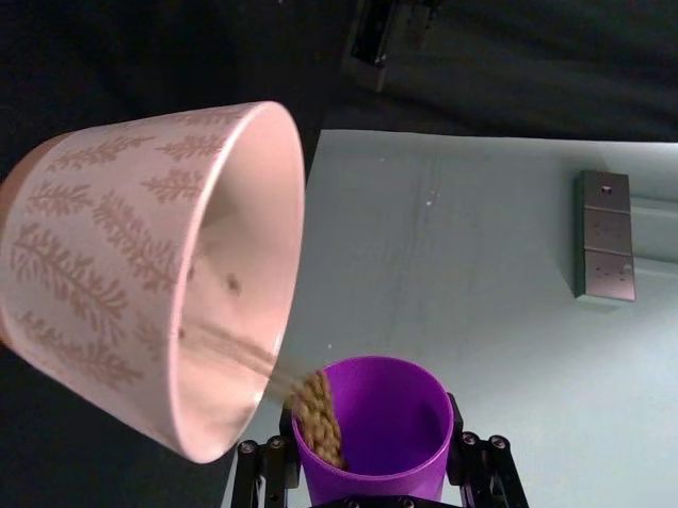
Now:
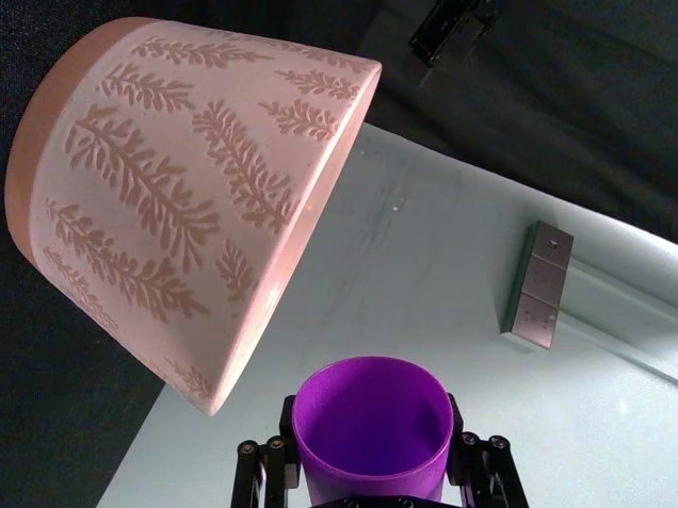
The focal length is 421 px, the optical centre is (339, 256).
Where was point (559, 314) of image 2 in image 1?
[635, 262]
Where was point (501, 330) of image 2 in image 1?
[575, 294]
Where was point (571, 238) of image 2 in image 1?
[626, 177]
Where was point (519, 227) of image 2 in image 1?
[565, 183]
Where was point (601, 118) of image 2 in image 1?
[620, 44]
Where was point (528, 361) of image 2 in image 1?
[615, 320]
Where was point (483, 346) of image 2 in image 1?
[560, 317]
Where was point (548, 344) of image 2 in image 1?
[632, 296]
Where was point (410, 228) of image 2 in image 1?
[450, 217]
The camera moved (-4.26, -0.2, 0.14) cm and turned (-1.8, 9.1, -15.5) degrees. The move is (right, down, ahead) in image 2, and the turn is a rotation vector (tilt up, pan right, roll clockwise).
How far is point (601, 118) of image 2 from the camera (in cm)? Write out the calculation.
Match in image 1: (620, 44)
Lens distortion: small
With the camera's turn undone = (620, 44) rotated by (1.8, -9.1, 15.5) degrees = (578, 116)
Shift in x = 578 - 601 = -23 px
Pixels from centre = 578 - 339 = 239 px
Depth = (focal length · move right - pixels from centre · move ahead) / shift = (421 · (-4.26) - 239 · 0.14) / (-23) = (-1793.46 - 33.46) / (-23) = -1826.92 / (-23) = 79.4 cm
